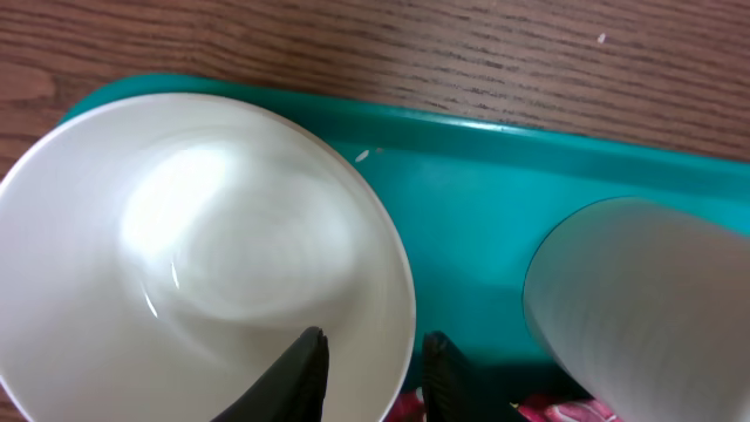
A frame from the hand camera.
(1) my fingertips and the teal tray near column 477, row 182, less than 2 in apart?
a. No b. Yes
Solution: a
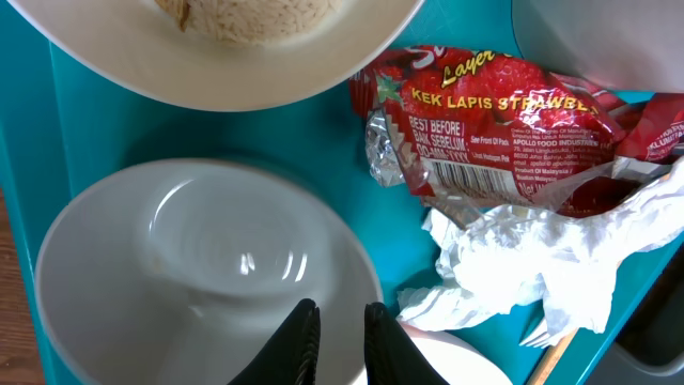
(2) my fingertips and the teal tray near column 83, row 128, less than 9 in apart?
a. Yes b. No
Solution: a
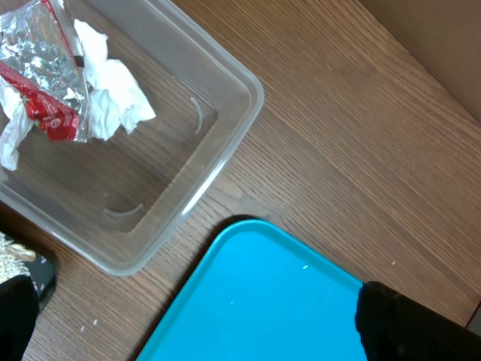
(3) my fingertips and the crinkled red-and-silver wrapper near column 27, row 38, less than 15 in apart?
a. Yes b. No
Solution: a
